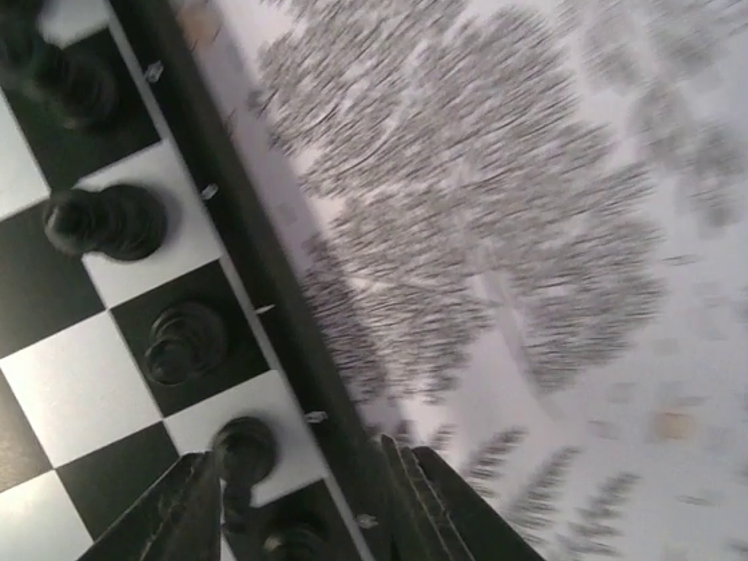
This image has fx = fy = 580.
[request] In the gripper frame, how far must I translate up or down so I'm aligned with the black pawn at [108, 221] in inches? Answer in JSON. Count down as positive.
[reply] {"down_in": -1.4}
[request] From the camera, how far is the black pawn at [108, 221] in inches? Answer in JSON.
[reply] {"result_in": 4.2}
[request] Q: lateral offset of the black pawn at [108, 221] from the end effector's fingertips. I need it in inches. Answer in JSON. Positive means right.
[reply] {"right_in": -1.5}
